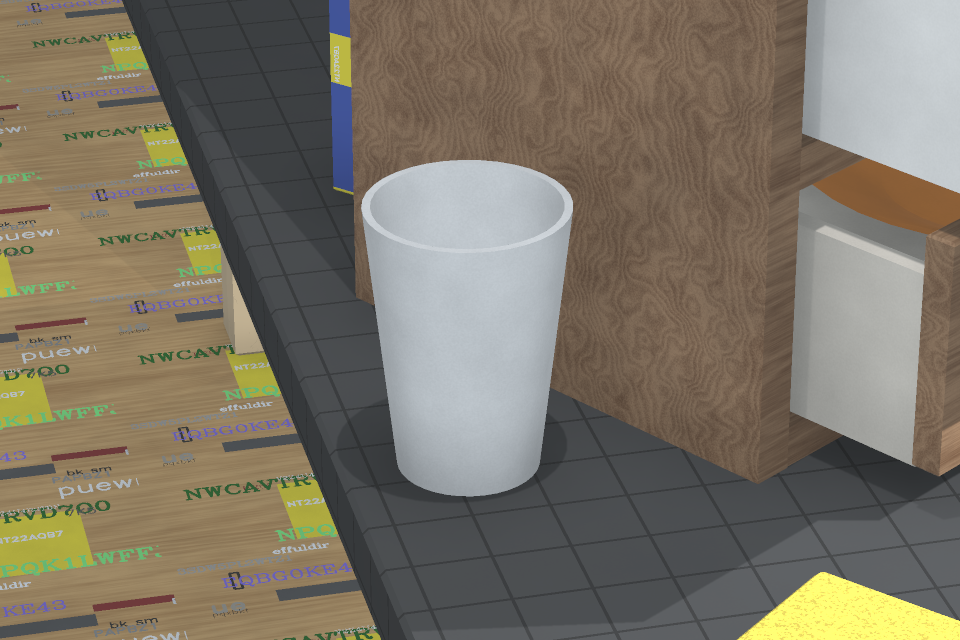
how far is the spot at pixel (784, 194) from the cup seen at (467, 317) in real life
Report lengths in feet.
0.4
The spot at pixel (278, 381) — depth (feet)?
4.5
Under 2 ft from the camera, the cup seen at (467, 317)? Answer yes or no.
no
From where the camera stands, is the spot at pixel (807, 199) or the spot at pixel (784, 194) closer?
spot at pixel (784, 194)
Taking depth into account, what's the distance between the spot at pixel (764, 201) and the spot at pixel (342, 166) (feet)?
1.0
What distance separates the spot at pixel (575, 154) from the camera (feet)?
4.1
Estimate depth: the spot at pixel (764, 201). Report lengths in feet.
3.9
